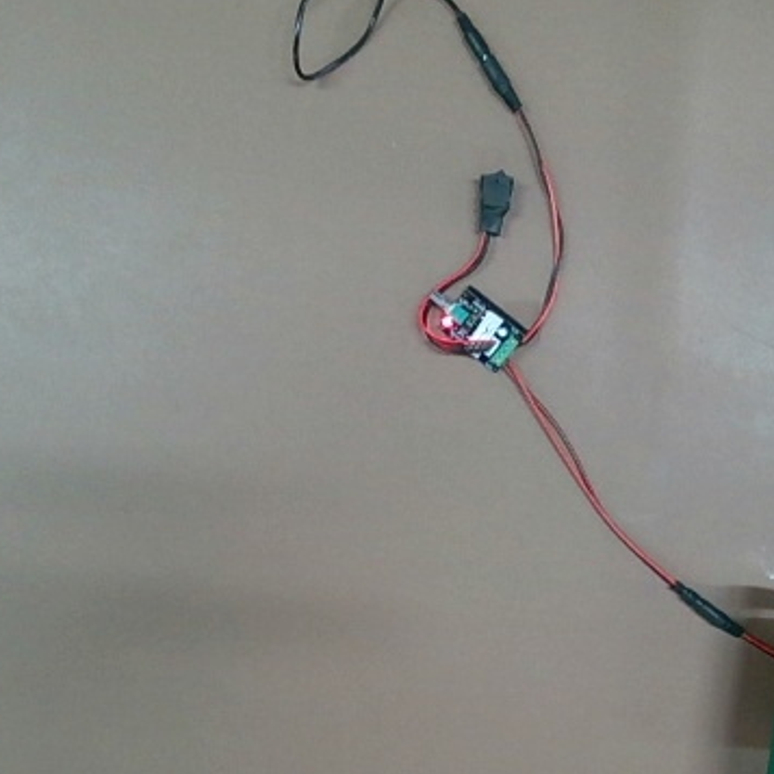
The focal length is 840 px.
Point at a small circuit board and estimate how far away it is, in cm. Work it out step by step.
Pixel: (475, 321)
Opposite edges: (453, 306), (512, 353)
Size in the image = √((512 - 453)² + (353 - 306)²) = 75 px
Physical size ≈ 4.9 cm
Depth = focal length × physical size / size in the image = 840 × 4.9 / 75 = 54.9 cm
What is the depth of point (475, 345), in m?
0.55
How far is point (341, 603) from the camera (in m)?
0.58
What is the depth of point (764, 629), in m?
0.59
